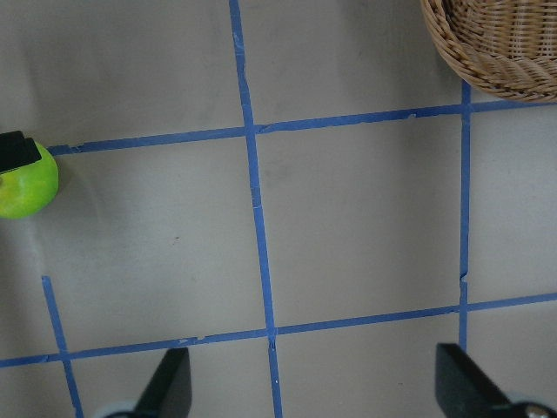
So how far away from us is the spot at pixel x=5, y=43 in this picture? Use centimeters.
The depth is 39.3 centimeters.

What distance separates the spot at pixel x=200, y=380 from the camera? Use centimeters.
49.5 centimeters, roughly.

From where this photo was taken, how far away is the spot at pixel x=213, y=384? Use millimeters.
497 millimeters.

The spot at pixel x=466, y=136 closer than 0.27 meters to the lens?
No.

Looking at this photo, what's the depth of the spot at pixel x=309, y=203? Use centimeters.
45.0 centimeters or so.

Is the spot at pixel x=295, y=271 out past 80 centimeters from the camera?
No.

